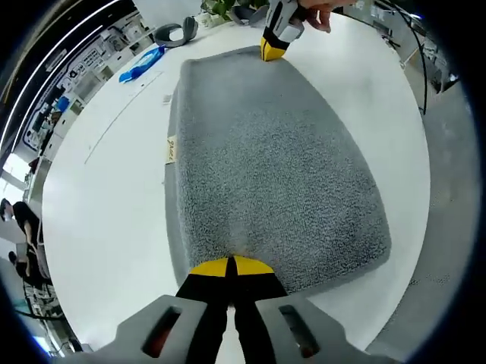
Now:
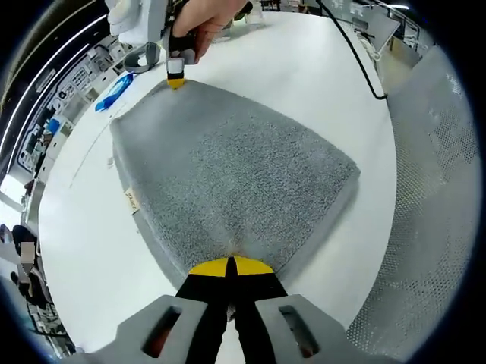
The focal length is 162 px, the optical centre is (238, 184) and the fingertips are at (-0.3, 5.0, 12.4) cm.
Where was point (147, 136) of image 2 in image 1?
[214, 95]
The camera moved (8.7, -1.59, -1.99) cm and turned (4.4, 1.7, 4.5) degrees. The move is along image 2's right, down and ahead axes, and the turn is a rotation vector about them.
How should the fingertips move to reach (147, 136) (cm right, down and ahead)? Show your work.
Same point in image 1: (214, 95)
Lens distortion: too large to triangulate
Depth by eye ≈ 18.7 cm
Right of the camera ≈ -12.2 cm
Down from the camera ≈ -6.6 cm
From the fingertips = (right, down, depth) - fingertips = (-12.2, -6.6, 18.7) - (-0.3, 5.0, 12.4) = (-11.9, -11.6, 6.3) cm
If I closed now, would that point be between the fingertips? no
